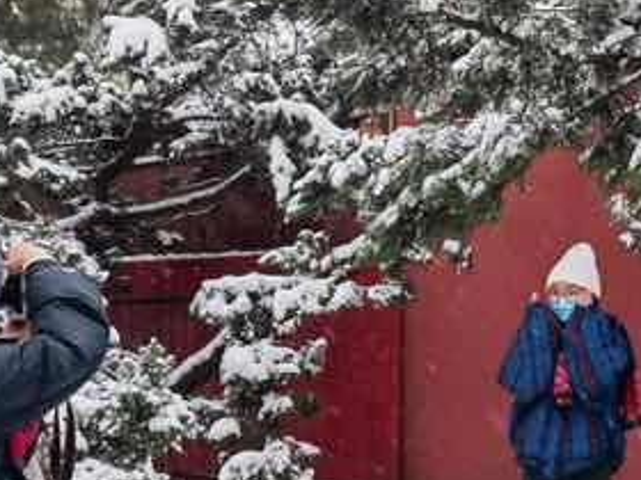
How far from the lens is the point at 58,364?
2.49 m

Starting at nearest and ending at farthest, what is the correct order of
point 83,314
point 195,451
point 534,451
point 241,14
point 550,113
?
point 83,314 < point 550,113 < point 534,451 < point 241,14 < point 195,451

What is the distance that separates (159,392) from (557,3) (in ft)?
10.4

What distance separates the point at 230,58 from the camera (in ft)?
23.8

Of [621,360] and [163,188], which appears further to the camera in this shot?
[163,188]

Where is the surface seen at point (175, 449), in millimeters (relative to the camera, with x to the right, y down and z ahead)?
(-783, 1145, 6148)

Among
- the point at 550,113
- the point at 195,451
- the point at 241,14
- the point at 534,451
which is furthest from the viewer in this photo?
the point at 195,451

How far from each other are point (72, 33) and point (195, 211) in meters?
6.75

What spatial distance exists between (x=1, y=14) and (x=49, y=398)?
1249cm

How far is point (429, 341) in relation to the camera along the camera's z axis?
7.96m

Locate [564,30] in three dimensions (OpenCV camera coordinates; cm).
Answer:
(90, -77, 404)

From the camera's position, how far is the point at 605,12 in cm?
398

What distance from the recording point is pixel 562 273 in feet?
17.5

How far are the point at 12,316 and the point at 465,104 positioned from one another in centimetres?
234

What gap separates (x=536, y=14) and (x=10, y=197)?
171 inches

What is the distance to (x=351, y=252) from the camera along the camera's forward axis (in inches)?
208

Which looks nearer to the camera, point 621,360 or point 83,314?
point 83,314

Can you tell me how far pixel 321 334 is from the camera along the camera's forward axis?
8.45m

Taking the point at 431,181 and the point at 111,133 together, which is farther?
the point at 111,133

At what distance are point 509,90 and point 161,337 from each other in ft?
19.8

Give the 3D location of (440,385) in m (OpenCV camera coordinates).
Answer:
(0.86, 1.04, 7.84)

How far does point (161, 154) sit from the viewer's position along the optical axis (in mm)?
8905

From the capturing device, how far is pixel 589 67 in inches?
164
